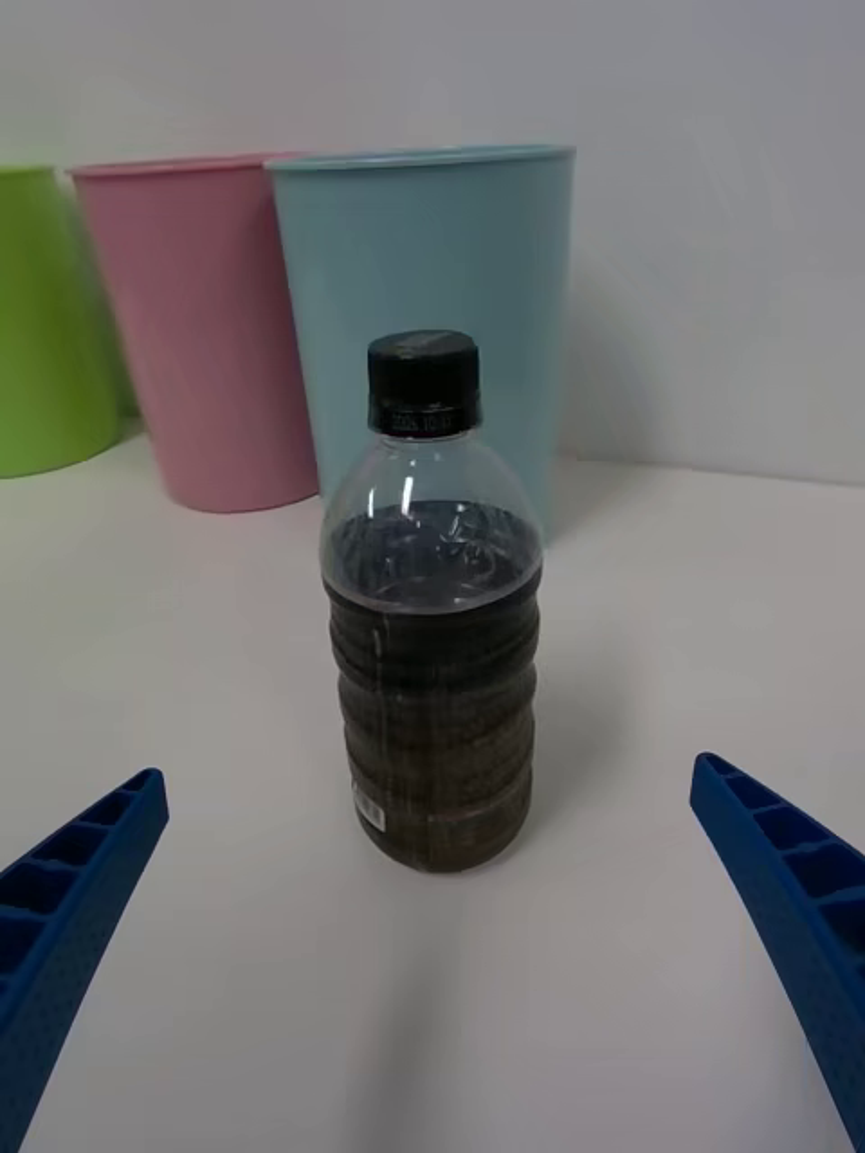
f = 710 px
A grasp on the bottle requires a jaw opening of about 6.2 cm.
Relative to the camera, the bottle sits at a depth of 19.6 cm.
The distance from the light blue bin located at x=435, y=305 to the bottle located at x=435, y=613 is 20.4 cm.
